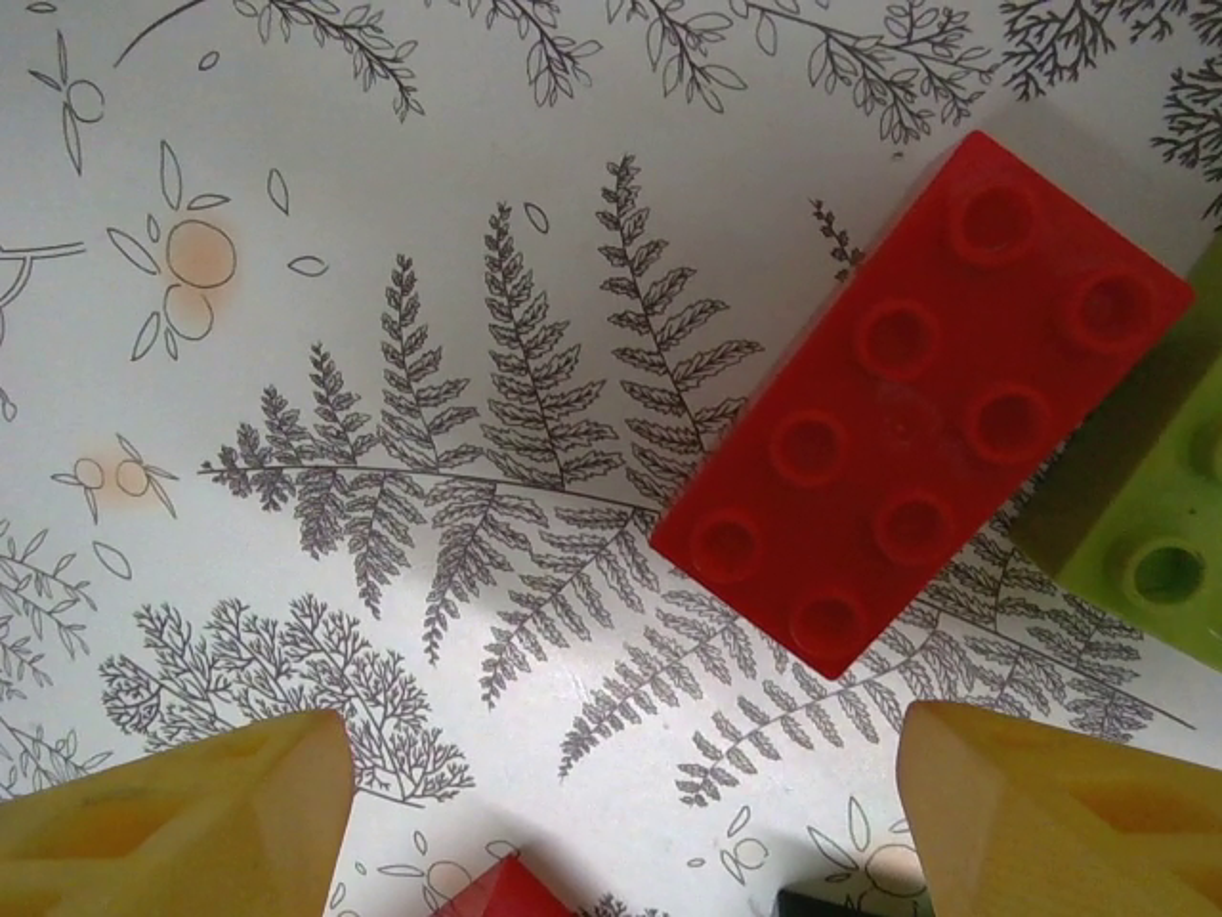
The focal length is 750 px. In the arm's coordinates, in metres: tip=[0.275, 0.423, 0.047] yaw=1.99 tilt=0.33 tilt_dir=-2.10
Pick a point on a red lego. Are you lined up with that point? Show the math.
Red lego: at (999, 314)
Spot straight below the gripper: (659, 642)
Offset right in the picture ≈ 0.043 m
Offset up in the picture ≈ 0.052 m
Picture right, in the arm's axes = (cos(yaw), sin(yaw)) = (cos(1.99), sin(1.99)) = (-0.407, 0.913)
Picture up, in the arm's axes = (-sin(yaw), cos(yaw)) = (-0.913, -0.407)
Move = offset right · picture right + offset up · picture up = 0.043 · (-0.407, 0.913) + 0.052 · (-0.913, -0.407) = (-0.065, 0.018) m
New position = tip + move = (0.275, 0.423) + (-0.065, 0.018) = (0.210, 0.441) m
Length of the move = √((-0.065)² + 0.018²) = 0.067 m
Lined up (within 0.02 m)? 0.067 ≥ 0.02, so no
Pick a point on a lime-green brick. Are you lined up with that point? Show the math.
Lime-green brick: at (1121, 524)
Spot straight below the gripper: (659, 642)
Offset right in the picture ≈ 0.059 m
Offset up in the picture ≈ 0.026 m
Picture right, in the arm's axes = (cos(yaw), sin(yaw)) = (cos(1.99), sin(1.99)) = (-0.407, 0.913)
Picture up, in the arm's axes = (-sin(yaw), cos(yaw)) = (-0.913, -0.407)
Move = offset right · picture right + offset up · picture up = 0.059 · (-0.407, 0.913) + 0.026 · (-0.913, -0.407) = (-0.048, 0.043) m
New position = tip + move = (0.275, 0.423) + (-0.048, 0.043) = (0.227, 0.466) m
Length of the move = √((-0.048)² + 0.043²) = 0.064 m
Lined up (within 0.02 m)? 0.064 ≥ 0.02, so no
